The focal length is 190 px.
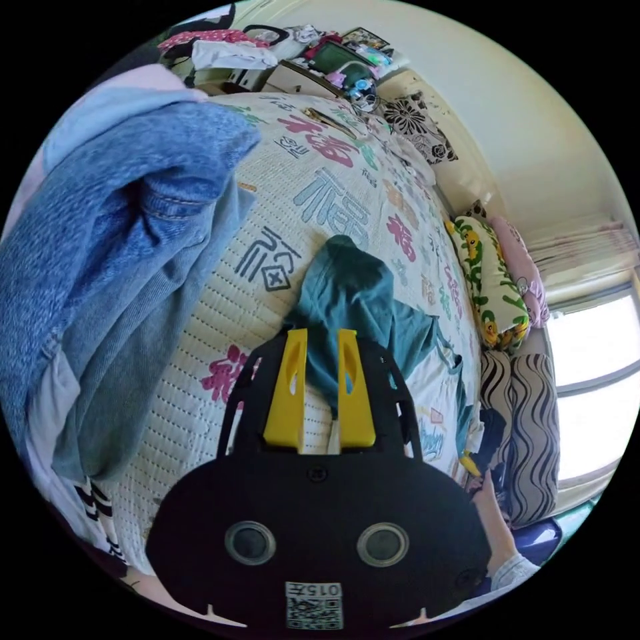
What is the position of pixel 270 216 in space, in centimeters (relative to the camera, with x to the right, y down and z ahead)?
(-6.3, -13.3, 19.8)

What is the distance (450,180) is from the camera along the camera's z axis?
1129 mm

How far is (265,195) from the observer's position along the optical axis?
0.651 feet

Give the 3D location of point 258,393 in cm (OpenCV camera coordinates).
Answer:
(-2.8, 2.9, 7.7)

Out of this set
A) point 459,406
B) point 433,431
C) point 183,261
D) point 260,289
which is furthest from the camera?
point 459,406

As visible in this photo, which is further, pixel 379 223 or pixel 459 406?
pixel 459 406

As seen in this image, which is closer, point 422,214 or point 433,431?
point 433,431

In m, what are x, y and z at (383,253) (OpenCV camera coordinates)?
(0.119, -0.142, 0.340)

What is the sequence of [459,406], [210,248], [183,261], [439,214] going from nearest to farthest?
[183,261]
[210,248]
[459,406]
[439,214]

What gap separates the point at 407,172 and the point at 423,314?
985 mm

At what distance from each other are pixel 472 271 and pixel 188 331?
4.634 feet

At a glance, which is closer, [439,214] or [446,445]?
[446,445]

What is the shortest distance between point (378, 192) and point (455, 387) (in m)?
0.589

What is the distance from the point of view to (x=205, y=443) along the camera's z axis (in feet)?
0.401

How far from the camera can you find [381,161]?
55.3 centimetres

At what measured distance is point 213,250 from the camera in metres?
0.139

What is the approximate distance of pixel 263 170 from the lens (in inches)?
7.95

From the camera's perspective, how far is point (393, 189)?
0.507 m

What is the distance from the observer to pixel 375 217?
1.180ft

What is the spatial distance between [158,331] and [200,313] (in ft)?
0.137

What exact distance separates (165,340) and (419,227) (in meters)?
0.725

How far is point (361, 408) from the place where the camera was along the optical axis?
0.072 m

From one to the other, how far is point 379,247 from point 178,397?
376 millimetres
